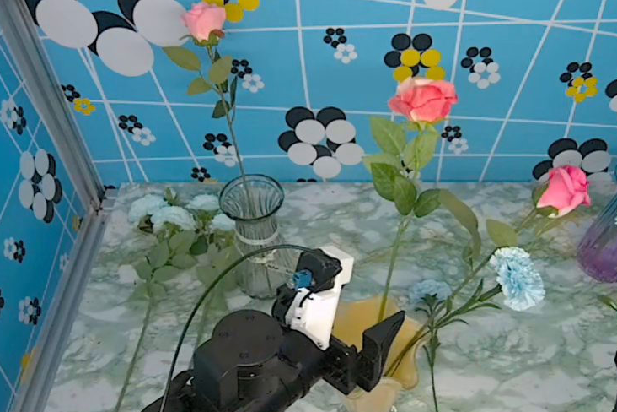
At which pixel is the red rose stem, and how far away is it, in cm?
(417, 104), 73.7 cm
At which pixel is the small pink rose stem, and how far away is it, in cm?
(563, 192), 63.0 cm
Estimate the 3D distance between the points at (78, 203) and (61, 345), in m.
0.327
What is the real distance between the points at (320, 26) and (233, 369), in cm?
69.5
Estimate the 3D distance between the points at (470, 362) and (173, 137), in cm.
68.2
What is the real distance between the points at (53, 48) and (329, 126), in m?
0.482
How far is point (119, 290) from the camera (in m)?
1.076
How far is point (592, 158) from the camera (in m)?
1.203
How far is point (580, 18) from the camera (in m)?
0.992
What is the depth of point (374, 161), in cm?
78.7
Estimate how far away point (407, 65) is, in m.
1.059
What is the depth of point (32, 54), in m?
0.997
